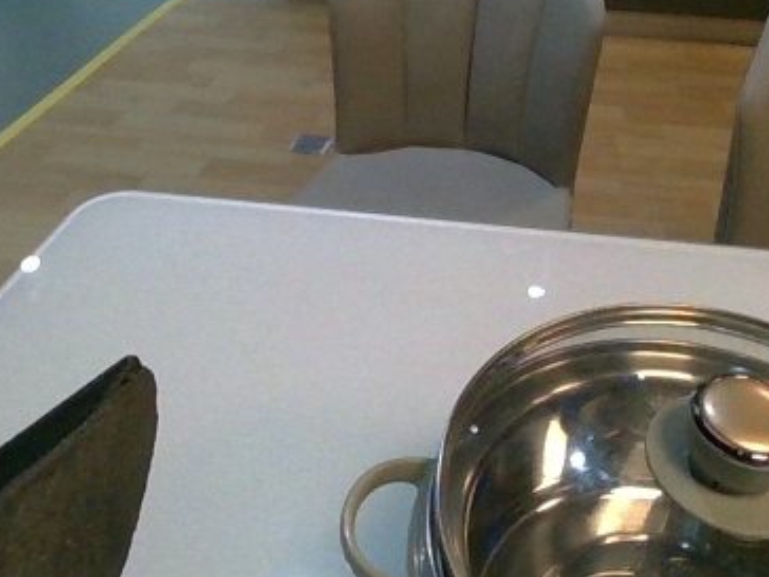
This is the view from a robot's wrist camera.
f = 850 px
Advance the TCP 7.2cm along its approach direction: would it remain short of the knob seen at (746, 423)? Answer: Yes.
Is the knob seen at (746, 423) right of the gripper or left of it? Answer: right
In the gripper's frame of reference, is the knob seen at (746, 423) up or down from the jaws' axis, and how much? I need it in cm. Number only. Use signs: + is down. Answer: 16.2
